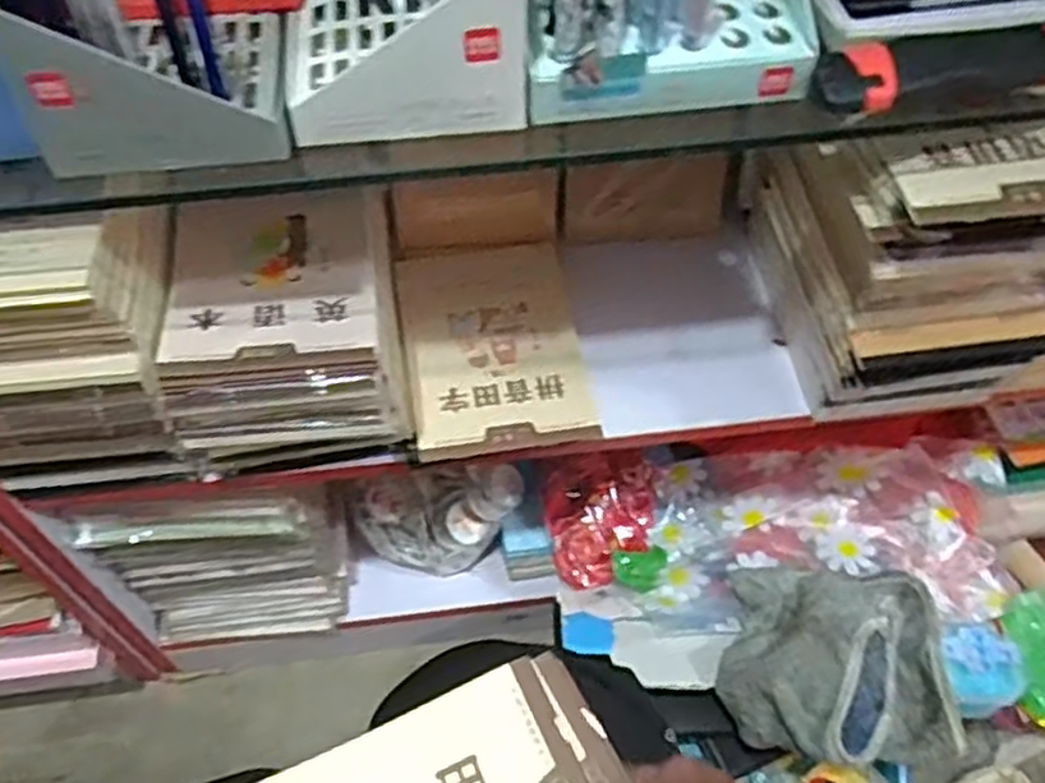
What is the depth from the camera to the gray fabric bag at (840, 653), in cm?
75.2
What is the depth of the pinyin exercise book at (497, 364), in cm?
69.0
